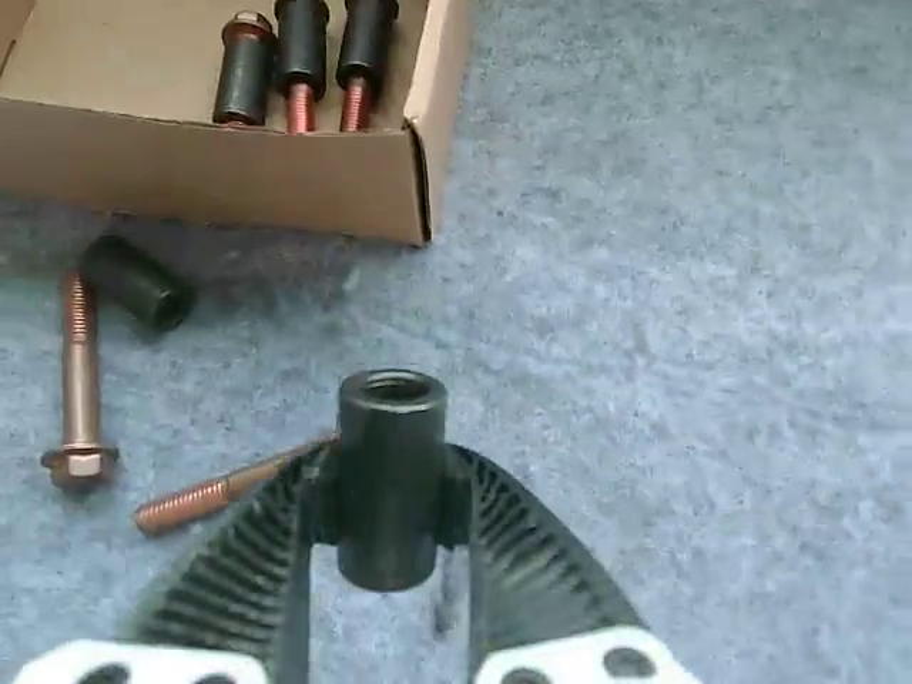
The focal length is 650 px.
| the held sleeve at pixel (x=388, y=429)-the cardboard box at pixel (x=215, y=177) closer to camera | held sleeve |
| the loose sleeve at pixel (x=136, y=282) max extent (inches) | 1.5 |
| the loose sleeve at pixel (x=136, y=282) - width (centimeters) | 1.9 |
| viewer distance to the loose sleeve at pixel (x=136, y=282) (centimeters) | 20.6 |
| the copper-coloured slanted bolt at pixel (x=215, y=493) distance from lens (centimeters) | 19.2 |
